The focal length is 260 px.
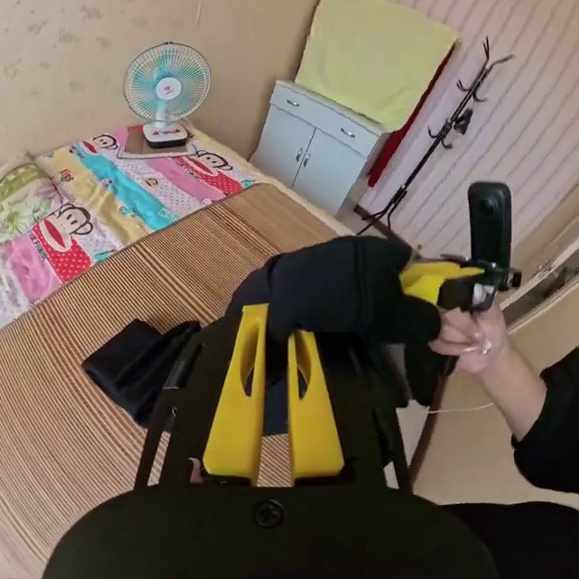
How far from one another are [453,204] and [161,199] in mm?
2488

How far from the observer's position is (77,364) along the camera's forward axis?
0.514m

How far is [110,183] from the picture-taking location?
3.048 feet

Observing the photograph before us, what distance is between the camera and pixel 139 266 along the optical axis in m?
0.732

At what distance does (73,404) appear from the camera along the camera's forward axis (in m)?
0.458

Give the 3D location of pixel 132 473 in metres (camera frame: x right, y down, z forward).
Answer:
(-0.348, 0.400, 0.418)

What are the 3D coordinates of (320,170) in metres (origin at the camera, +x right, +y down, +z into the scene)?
(0.283, -1.055, 2.197)

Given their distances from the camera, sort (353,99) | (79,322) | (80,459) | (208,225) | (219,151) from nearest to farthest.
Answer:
(80,459) → (79,322) → (208,225) → (219,151) → (353,99)

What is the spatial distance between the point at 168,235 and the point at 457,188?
2488mm

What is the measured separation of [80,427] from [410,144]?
2.766 metres

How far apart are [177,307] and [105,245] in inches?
14.48

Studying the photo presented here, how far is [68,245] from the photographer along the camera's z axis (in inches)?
27.48

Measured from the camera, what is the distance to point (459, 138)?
5.977ft

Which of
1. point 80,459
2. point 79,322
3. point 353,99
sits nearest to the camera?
point 80,459

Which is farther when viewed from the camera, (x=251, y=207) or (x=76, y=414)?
(x=251, y=207)

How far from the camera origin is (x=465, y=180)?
2.002 metres

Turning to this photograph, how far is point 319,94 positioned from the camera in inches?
78.26

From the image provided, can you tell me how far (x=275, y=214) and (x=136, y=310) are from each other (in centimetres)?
68.2

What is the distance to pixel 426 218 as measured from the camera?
2.417m

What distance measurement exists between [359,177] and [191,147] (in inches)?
55.96

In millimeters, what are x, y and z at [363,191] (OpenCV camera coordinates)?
(730, -972, 2435)

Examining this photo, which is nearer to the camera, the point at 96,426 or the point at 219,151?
the point at 96,426

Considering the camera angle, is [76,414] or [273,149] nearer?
[76,414]
